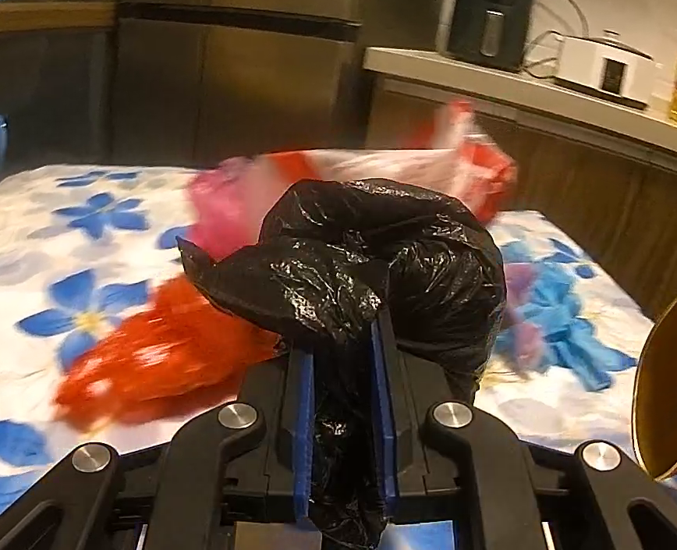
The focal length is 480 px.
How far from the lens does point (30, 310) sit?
26.7cm

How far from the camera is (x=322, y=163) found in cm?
21.4

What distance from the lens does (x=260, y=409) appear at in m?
0.08

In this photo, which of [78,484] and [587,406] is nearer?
[78,484]

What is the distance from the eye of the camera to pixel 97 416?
211mm

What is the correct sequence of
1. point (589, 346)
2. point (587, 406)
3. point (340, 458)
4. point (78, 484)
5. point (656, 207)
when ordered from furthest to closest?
point (656, 207), point (589, 346), point (587, 406), point (340, 458), point (78, 484)

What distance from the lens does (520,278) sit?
34.2cm

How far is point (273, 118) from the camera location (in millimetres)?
992

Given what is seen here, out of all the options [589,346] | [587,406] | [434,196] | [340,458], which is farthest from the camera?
[589,346]

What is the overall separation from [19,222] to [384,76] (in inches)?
32.49

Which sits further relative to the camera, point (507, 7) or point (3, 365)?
point (507, 7)

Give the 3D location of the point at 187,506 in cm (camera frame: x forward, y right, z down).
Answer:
(5.9, -2.1, 3.3)

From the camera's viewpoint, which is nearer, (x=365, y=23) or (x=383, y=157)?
(x=383, y=157)

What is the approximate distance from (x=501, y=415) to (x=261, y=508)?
0.795ft

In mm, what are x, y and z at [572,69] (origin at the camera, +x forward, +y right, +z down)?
(1023, 589, -495)

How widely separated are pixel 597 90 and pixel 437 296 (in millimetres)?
1123

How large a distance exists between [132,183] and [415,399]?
50.8cm

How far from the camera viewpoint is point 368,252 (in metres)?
0.14

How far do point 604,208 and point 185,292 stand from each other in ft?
2.99

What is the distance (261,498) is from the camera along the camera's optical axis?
0.225ft

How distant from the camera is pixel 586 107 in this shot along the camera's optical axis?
2.670 feet

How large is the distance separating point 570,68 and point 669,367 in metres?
1.09

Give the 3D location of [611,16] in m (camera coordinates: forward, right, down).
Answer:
(1.122, 0.830, -0.745)
